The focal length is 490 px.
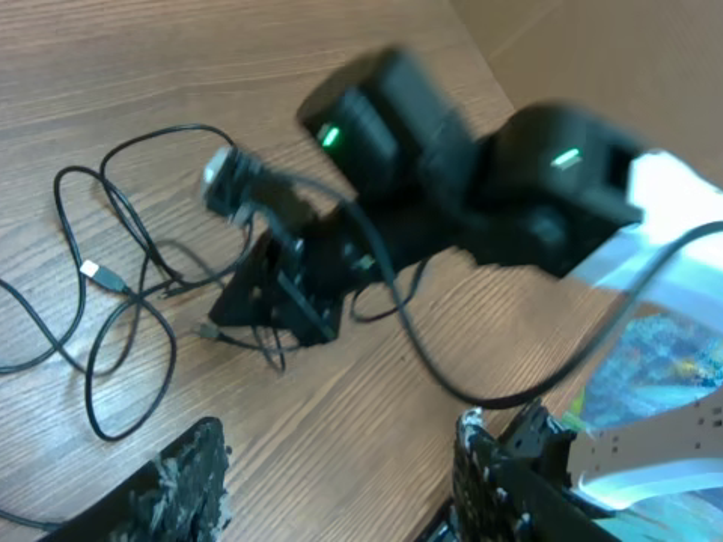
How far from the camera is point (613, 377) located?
3.622 feet

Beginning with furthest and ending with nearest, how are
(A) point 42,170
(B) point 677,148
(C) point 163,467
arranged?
(B) point 677,148, (A) point 42,170, (C) point 163,467

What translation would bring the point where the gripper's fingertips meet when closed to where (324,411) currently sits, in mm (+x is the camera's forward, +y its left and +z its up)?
(448, 37, -123)

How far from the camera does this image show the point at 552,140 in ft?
0.80

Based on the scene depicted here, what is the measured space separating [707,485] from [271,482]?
373 mm

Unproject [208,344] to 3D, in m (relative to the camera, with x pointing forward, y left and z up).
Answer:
(0.494, 0.156, -0.074)

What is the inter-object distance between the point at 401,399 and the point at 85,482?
34.9 centimetres

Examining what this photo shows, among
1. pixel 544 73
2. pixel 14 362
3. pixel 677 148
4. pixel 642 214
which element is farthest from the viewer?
pixel 544 73

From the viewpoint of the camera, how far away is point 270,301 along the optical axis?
34.0cm

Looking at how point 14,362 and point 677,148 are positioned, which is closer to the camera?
point 14,362

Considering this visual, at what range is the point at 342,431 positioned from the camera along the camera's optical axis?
54.8 centimetres

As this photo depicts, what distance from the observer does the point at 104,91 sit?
519 millimetres

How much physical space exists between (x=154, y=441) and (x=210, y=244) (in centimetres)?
20.7

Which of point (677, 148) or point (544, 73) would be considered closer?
point (677, 148)

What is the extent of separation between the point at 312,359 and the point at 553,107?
382 mm

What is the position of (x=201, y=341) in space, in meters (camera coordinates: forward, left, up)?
(0.491, 0.163, -0.071)

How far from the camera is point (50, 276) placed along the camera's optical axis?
0.43 metres

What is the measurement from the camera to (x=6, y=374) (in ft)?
1.29

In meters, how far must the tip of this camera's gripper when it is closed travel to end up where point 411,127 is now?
0.19

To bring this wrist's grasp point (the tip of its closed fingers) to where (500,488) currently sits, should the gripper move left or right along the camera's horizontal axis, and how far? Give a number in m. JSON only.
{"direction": "right", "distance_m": 0.023}

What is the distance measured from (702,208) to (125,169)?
0.50 metres

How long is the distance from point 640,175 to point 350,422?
0.41 m

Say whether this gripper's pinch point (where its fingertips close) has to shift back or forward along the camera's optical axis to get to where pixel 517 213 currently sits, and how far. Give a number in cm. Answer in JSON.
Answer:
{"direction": "forward", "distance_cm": 14.7}

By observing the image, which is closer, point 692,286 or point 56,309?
point 692,286

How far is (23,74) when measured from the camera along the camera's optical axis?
1.558ft

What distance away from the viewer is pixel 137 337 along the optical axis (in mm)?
458

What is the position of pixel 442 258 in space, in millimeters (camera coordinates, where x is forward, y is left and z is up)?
(730, -119, 19)
